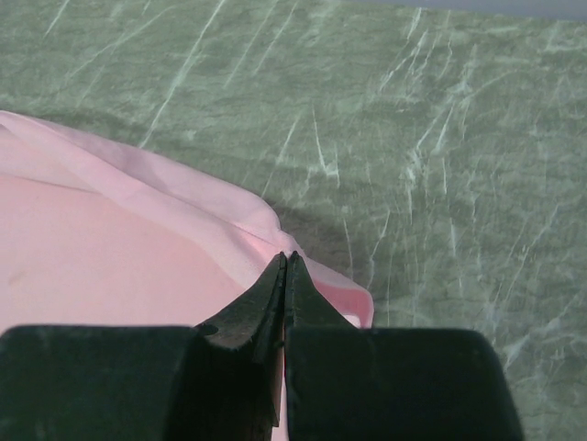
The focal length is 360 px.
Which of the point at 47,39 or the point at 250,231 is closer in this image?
the point at 250,231

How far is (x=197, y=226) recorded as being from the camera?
272mm

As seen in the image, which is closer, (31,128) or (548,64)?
(548,64)

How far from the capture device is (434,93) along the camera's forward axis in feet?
0.877

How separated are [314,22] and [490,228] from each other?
209 mm

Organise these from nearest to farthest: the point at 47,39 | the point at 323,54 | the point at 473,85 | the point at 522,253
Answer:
1. the point at 522,253
2. the point at 473,85
3. the point at 323,54
4. the point at 47,39

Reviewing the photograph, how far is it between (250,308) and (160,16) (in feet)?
1.058

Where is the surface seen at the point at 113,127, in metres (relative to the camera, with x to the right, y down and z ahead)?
(-0.161, -0.078, 0.308)

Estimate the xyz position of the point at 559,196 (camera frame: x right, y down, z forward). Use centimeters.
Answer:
(17.7, -1.5, 24.3)

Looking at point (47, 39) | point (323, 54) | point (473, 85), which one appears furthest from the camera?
point (47, 39)

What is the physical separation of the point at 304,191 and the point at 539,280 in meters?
0.171

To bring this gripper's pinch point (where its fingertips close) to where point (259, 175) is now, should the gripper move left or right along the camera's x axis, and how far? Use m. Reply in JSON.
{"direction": "left", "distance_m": 0.027}

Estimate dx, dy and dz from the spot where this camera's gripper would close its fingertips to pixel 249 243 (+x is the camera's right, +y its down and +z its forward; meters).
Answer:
(-0.032, -0.001, 0.109)

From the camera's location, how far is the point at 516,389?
231 mm

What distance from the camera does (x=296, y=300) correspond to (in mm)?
94

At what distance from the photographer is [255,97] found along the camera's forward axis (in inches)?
11.42

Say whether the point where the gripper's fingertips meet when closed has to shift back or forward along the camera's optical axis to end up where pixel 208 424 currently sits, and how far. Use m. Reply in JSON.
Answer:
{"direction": "back", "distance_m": 0.108}

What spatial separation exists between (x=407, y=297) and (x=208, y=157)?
18.5cm

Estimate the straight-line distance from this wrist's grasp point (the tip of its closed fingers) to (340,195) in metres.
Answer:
0.129

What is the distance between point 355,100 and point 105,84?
0.718 feet

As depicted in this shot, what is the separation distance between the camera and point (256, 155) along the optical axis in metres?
0.283

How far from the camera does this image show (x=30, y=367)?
0.032m

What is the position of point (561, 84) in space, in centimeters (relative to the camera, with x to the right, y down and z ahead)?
(18.6, -9.5, 25.3)

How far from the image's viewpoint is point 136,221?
29.1cm

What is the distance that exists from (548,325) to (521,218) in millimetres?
72

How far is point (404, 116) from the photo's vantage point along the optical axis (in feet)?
0.881
